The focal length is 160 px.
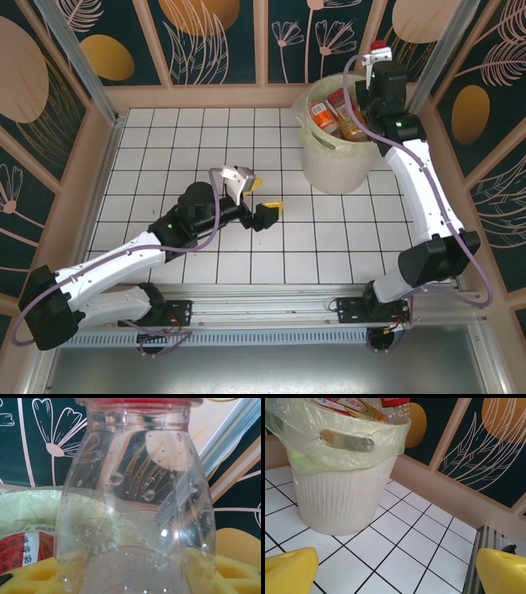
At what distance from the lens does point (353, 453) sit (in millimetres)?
267

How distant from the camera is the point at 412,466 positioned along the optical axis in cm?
73.5

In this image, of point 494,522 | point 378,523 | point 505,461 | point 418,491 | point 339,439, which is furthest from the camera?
point 418,491

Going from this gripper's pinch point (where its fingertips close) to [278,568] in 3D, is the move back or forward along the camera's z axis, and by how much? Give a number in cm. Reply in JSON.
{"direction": "back", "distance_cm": 2.7}

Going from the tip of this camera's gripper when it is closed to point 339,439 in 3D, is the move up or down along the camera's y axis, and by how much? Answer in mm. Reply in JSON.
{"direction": "up", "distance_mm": 122}

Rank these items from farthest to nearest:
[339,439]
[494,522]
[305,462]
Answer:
1. [494,522]
2. [305,462]
3. [339,439]

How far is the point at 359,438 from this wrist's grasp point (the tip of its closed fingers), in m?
0.21

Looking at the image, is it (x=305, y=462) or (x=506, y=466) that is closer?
(x=305, y=462)

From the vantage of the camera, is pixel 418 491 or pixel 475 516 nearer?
pixel 475 516

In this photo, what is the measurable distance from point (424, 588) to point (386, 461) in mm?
302

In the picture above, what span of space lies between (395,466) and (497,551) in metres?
0.72

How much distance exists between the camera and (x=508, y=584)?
0.227 ft

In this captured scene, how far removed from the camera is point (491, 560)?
81 millimetres

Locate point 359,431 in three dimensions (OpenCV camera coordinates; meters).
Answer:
(-0.054, -0.100, 0.245)

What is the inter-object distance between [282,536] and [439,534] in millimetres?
444

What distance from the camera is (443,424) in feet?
1.98

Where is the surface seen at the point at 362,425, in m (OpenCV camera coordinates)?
(-0.049, -0.108, 0.243)

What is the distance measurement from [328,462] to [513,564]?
0.886ft

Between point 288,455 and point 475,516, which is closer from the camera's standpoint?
point 288,455

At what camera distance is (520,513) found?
583 millimetres

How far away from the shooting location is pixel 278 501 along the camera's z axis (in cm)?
45.5

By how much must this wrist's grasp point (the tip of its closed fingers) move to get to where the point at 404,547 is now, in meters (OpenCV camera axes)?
(0.027, 0.107, 0.360)

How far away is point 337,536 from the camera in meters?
0.42

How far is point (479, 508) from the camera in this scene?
2.137ft

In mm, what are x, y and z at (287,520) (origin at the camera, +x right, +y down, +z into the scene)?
(-278, 61, 413)

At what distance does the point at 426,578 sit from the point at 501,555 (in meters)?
0.36

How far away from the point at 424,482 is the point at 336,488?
493 millimetres
